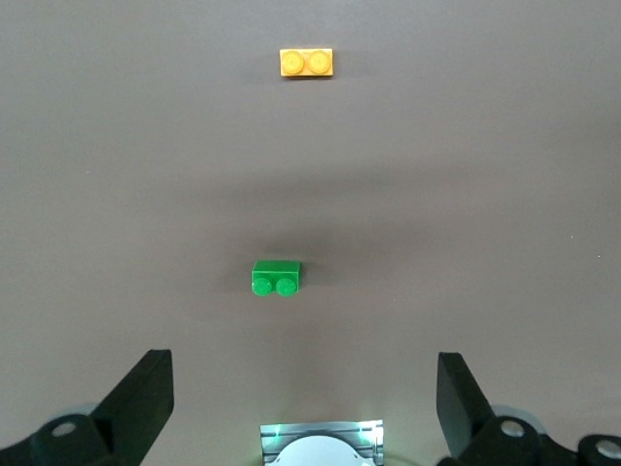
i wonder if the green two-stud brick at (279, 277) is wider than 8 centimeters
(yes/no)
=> No
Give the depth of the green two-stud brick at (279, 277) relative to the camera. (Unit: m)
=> The green two-stud brick at (279, 277) has a depth from the camera of 0.602 meters.
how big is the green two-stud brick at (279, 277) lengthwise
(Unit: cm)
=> Based on the photo, the length of the green two-stud brick at (279, 277) is estimated at 6.3 centimeters.
